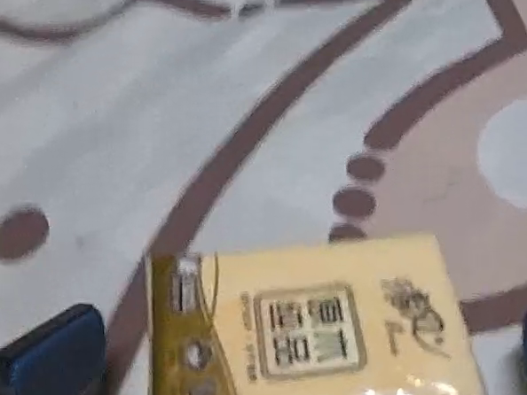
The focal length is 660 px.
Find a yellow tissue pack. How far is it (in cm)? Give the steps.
Position in the image: (327, 360)
Opposite edges: (150, 374), (471, 348)
Size in the image = √((471 − 150)² + (374 − 348)²) = 322 px
True size ≈ 7.1 cm
Depth = focal length × true size ÷ size in the image = 660 × 7.1 ÷ 322 = 14.6 cm
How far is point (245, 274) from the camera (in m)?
0.154
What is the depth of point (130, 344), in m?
0.167
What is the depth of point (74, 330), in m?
0.122
